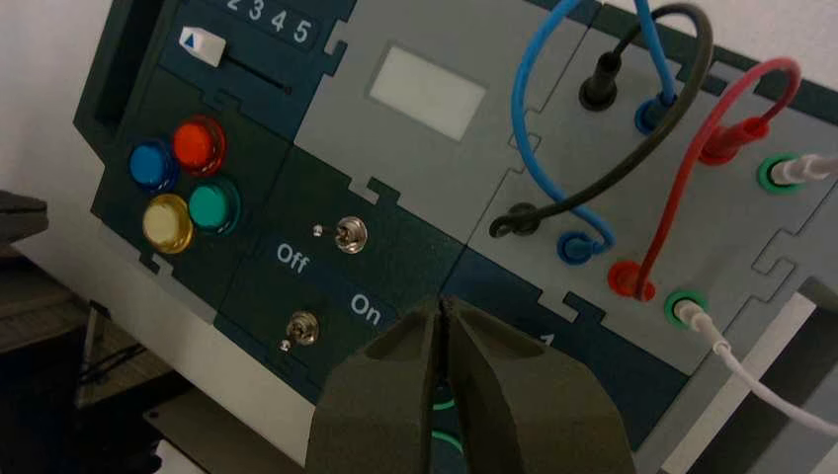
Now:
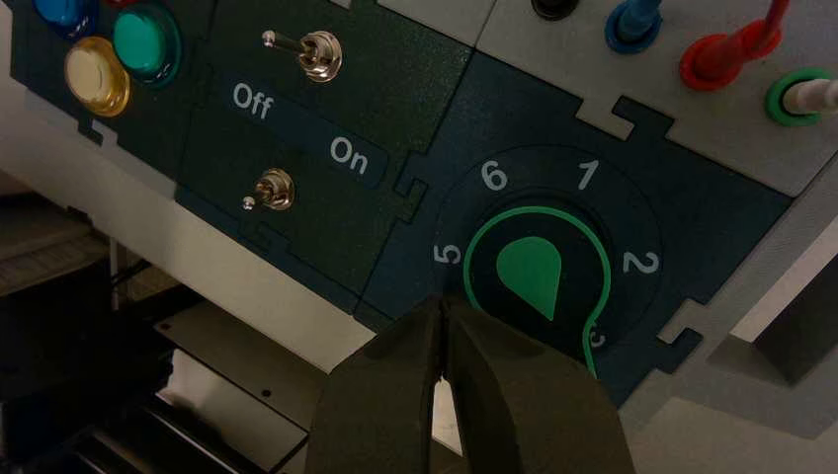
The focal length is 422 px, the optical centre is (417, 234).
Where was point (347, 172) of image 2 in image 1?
[363, 321]
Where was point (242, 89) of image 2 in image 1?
[285, 248]
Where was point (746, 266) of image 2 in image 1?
[661, 424]
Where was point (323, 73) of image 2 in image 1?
[352, 248]
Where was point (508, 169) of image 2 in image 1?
hidden
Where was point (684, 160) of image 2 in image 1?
[613, 342]
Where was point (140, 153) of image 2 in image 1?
[190, 284]
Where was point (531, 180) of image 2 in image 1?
hidden
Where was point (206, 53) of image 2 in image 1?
[259, 218]
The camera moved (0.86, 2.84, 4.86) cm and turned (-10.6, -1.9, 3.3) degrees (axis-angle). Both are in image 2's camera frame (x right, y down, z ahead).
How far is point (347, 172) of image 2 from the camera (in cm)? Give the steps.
In image 1: (363, 321)
Lens distortion: small
Corrected for the turn = (363, 321) rotated by (10.6, 1.9, -3.3) degrees = (381, 244)
Shift in y = 244 - 172 = 72 px
Pixels from centre = 244 - 234 = 10 px
Depth = (focal length * move down - pixels from centre * move ahead) / shift = (422 * 2.84 - 10 * 4.86) / 72 = (1198.48 - 48.6) / 72 = 1149.88 / 72 = 16.0 cm
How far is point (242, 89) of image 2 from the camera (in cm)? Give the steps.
In image 1: (285, 248)
Lens distortion: small
Corrected for the turn = (285, 248) rotated by (10.6, 1.9, -3.3) degrees = (298, 177)
Shift in y = 177 - 89 = 88 px
Pixels from centre = 177 - 234 = -57 px
Depth = (focal length * move down - pixels from centre * move ahead) / shift = (422 * 2.84 - (-57) * 4.86) / 88 = (1198.48 - (-277.02)) / 88 = 1475.5 / 88 = 16.8 cm
